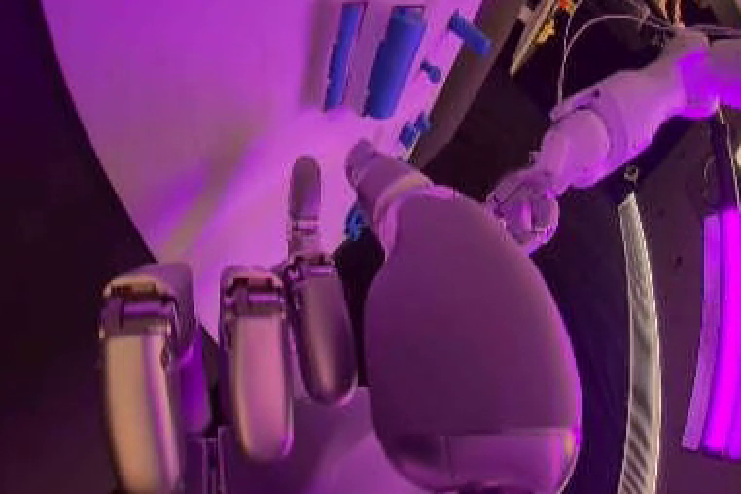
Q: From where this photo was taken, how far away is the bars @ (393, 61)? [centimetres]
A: 14.3 cm
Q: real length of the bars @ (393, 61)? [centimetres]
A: 6.5 cm
